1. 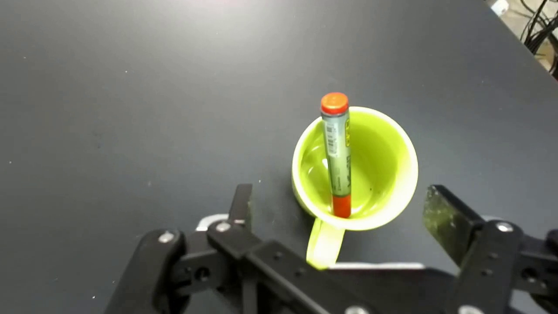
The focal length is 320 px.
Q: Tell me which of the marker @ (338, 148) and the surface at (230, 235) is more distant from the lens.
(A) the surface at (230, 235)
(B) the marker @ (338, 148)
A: B
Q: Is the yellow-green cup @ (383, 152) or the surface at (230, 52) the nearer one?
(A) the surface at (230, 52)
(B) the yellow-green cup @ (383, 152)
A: B
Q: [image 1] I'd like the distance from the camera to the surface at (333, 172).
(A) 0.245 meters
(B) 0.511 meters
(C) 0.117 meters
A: A
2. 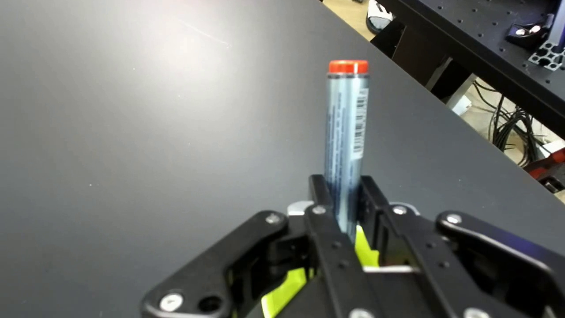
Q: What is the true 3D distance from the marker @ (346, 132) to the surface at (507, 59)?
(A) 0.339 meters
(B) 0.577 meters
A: A
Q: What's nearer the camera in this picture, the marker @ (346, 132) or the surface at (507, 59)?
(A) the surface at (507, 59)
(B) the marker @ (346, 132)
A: B
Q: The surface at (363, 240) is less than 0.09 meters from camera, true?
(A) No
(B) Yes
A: A
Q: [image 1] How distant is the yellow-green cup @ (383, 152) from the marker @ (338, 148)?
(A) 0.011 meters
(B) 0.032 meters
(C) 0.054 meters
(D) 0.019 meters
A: C
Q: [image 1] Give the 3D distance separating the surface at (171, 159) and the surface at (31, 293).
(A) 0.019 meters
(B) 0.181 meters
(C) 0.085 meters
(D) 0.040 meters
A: B
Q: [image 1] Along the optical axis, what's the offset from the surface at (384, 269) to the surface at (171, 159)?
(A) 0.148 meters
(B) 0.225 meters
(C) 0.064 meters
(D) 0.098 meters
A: B
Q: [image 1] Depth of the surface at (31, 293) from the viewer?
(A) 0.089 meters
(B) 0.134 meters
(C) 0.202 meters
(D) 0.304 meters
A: D
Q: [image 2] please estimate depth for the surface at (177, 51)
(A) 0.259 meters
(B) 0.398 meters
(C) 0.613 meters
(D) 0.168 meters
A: B
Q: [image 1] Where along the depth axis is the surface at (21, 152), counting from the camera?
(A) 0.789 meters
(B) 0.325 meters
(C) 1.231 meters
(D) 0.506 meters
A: B
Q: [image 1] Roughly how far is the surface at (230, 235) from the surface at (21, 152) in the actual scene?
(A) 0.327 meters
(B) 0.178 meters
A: A
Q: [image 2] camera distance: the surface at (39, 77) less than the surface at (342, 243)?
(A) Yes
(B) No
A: B
